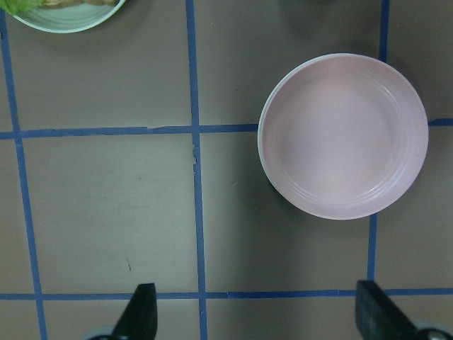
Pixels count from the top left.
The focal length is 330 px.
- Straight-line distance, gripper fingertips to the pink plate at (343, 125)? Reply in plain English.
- 32.3 cm from the fingertips.
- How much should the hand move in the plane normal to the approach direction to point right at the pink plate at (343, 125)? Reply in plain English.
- You'd move 13.8 cm to the right and 8.8 cm up.
